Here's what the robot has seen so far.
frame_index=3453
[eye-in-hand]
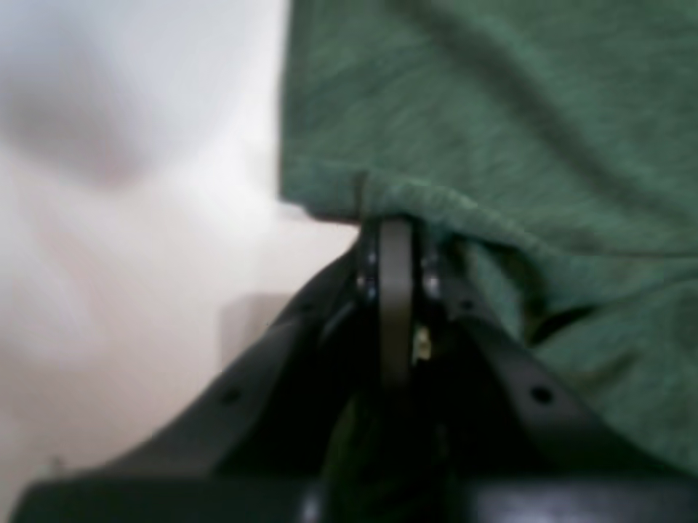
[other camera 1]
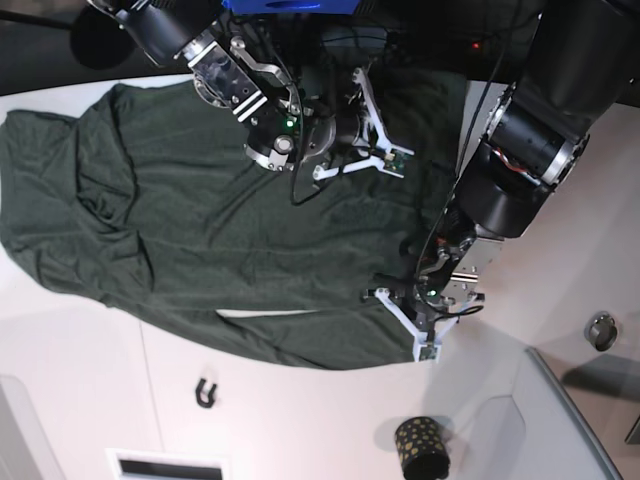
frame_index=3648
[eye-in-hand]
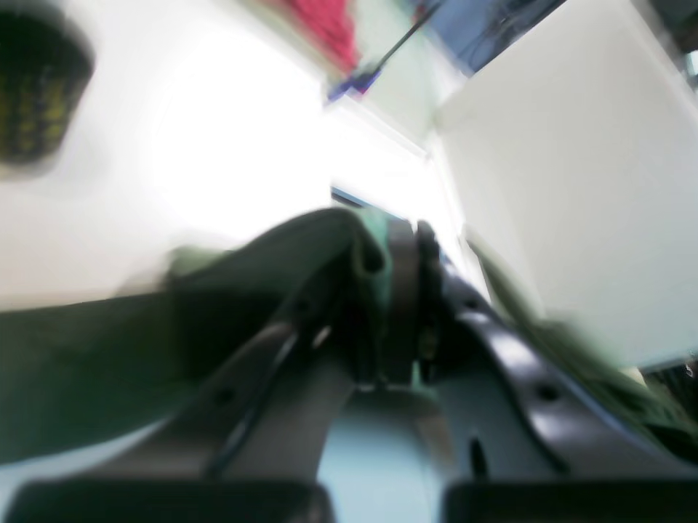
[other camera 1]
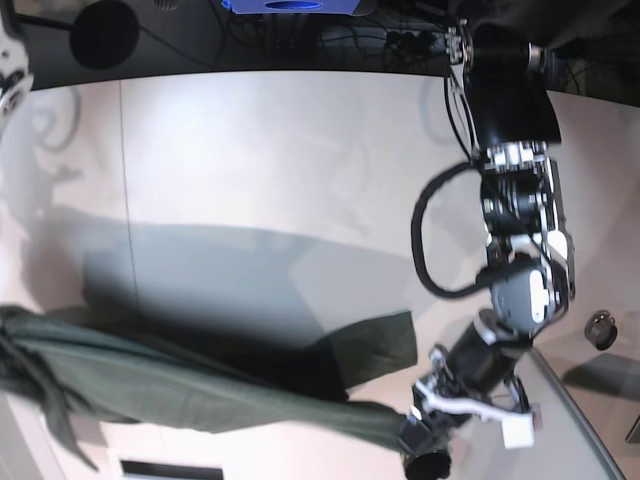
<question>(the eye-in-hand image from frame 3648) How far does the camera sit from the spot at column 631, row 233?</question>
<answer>64.1 centimeters.</answer>
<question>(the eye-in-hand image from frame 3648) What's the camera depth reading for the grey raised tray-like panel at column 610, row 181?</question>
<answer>Somewhere near 67.5 centimeters.</answer>
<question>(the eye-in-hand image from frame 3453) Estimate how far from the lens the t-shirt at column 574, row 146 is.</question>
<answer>It's about 12.2 centimeters away.</answer>
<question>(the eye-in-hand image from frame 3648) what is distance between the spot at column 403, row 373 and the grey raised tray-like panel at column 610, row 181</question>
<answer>Looks like 75.9 centimeters.</answer>
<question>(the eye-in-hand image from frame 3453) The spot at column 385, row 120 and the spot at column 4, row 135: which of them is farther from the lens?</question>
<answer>The spot at column 4, row 135 is the more distant one.</answer>
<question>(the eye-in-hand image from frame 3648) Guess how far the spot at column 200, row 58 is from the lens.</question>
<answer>Looks like 53.0 centimeters.</answer>
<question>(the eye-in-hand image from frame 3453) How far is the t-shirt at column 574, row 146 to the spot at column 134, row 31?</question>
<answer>Best guess: 15.8 centimeters.</answer>
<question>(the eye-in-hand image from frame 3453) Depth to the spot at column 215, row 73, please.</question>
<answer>Its depth is about 14.2 centimeters.</answer>
